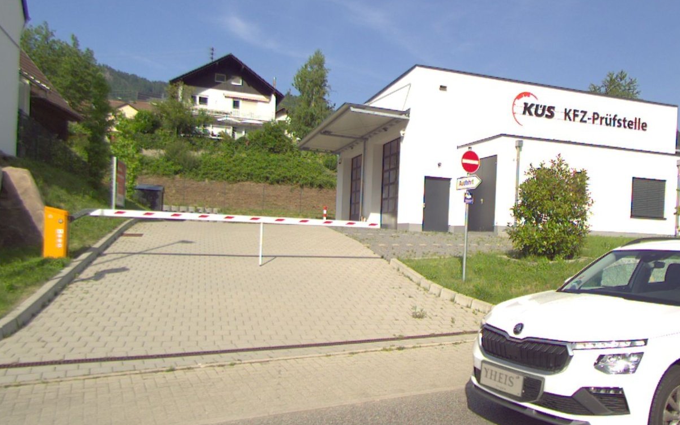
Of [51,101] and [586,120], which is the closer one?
[586,120]

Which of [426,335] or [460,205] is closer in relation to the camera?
[426,335]

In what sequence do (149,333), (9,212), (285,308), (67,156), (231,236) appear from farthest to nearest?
(67,156) > (231,236) > (9,212) > (285,308) > (149,333)

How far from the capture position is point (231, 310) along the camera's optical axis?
8373 millimetres

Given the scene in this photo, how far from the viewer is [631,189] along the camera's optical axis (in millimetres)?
20278

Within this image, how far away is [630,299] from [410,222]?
17.5m

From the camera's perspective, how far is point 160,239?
1390cm

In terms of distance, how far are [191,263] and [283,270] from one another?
70.2 inches

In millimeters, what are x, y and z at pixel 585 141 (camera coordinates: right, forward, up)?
(8960, 19705, 2520)

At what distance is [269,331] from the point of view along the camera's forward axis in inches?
298

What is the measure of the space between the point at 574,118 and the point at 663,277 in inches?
774

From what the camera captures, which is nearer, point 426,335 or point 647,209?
point 426,335

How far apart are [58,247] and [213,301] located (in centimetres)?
372

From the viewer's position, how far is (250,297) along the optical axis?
9084 millimetres

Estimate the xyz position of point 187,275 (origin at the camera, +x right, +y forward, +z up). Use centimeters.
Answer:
(-266, 1017, -108)

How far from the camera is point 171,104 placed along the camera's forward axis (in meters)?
51.1

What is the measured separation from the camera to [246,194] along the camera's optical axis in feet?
161

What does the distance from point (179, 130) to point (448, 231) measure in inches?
1582

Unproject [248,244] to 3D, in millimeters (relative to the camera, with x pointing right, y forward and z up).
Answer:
(-2210, 14022, -753)

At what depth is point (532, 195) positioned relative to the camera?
452 inches

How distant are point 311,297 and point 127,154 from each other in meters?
24.0

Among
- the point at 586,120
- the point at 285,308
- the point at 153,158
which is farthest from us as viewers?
the point at 153,158

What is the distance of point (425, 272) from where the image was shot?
1066cm
